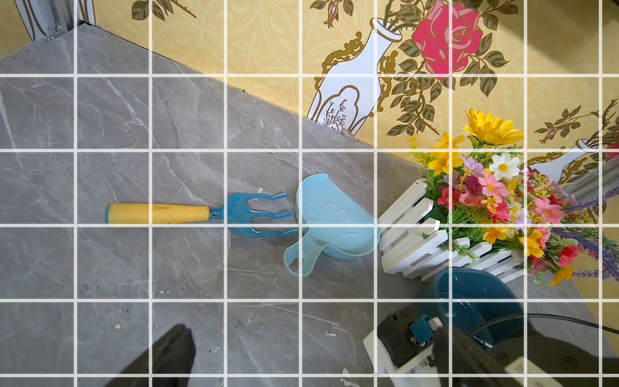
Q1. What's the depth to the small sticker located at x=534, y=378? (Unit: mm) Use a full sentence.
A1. From the viewpoint of this photo, the small sticker located at x=534, y=378 is 115 mm away.

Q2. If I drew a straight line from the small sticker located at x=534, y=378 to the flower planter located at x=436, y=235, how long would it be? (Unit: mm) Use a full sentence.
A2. Taking depth into account, the small sticker located at x=534, y=378 and the flower planter located at x=436, y=235 are 203 mm apart.

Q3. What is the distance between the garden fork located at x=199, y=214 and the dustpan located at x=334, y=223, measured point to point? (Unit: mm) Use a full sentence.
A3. The straight-line distance between the garden fork located at x=199, y=214 and the dustpan located at x=334, y=223 is 199 mm.

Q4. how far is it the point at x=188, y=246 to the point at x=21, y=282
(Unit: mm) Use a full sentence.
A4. Measured in 3D, the distance from the point at x=188, y=246 to the point at x=21, y=282 is 135 mm.

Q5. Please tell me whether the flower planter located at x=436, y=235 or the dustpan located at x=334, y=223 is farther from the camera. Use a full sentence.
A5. Measured from the camera, the farther of the flower planter located at x=436, y=235 and the dustpan located at x=334, y=223 is the dustpan.

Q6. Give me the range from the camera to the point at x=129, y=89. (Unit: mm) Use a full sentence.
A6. The picture puts the point at x=129, y=89 at a depth of 407 mm.

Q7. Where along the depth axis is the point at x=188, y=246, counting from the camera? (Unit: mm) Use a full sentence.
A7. In this image, the depth of the point at x=188, y=246 is roughly 299 mm.

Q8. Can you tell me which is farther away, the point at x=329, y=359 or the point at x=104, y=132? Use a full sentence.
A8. Checking the point at x=329, y=359 against the point at x=104, y=132, the farther from the camera turns out to be the point at x=104, y=132.

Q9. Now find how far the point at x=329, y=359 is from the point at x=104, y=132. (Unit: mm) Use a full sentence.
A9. The Euclidean distance from the point at x=104, y=132 to the point at x=329, y=359 measures 395 mm.

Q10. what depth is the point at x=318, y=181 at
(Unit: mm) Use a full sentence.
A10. The point at x=318, y=181 sits 440 mm from the camera.

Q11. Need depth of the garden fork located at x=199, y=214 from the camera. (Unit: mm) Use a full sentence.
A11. Looking through the camera, the garden fork located at x=199, y=214 is about 309 mm away.

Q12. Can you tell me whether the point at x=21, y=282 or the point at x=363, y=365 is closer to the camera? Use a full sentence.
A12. The point at x=21, y=282 and the point at x=363, y=365 differ in depth, and the closer of them is the point at x=21, y=282.

